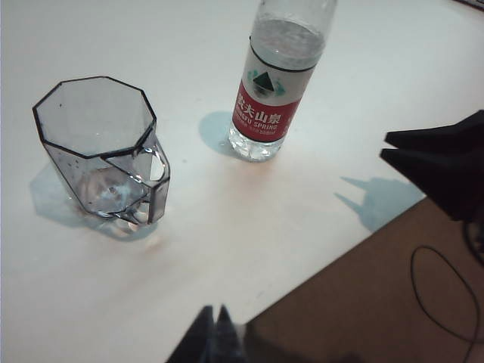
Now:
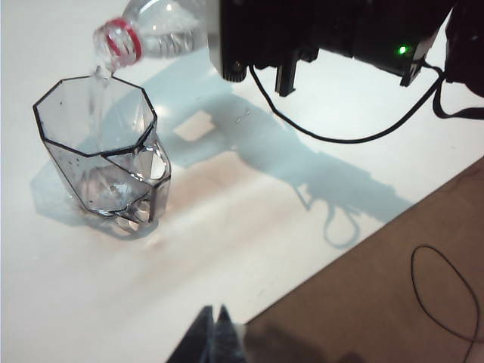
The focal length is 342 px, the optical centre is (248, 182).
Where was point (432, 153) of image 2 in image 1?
hidden
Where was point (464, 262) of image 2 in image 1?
[464, 262]
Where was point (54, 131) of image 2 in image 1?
[54, 132]
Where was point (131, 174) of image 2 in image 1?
[131, 175]
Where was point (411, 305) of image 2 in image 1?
[411, 306]
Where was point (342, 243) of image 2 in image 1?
[342, 244]
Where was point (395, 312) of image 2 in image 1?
[395, 313]
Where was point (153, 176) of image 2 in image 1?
[152, 178]
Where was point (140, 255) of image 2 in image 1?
[139, 257]
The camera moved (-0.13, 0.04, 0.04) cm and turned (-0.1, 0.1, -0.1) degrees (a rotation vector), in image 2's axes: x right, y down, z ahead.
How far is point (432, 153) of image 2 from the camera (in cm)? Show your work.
In image 1: hidden, so can't triangulate
Estimated depth: about 45.7 cm
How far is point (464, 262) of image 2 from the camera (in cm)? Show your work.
In image 1: (464, 262)
Lens distortion: small
Corrected for the turn = (464, 262) rotated by (0.1, -0.1, 0.1) degrees = (463, 262)
Parallax in x = 463 - 464 = -1 px, too small to triangulate
Estimated depth: about 36.7 cm
